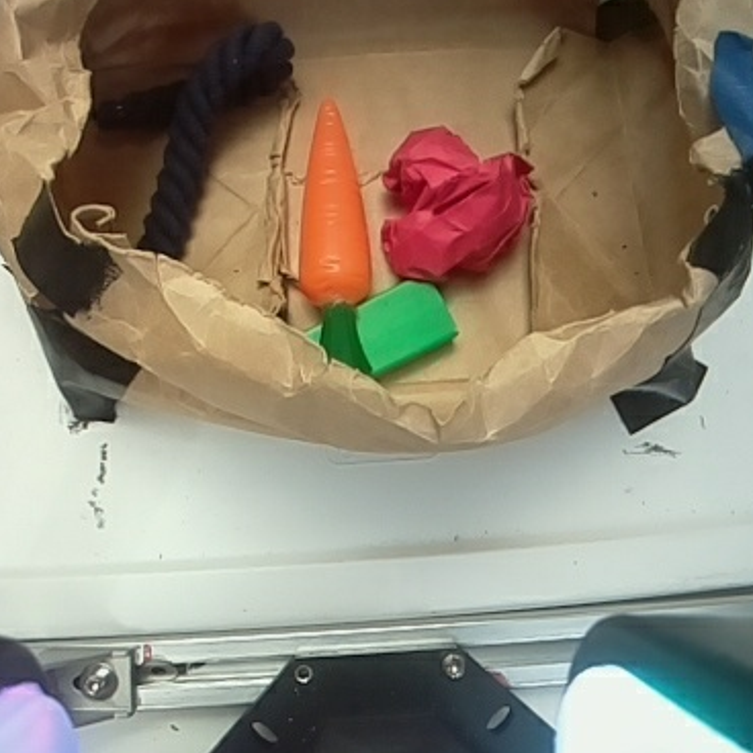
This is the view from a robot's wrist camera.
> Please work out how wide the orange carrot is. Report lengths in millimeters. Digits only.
23
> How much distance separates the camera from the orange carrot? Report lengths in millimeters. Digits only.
253
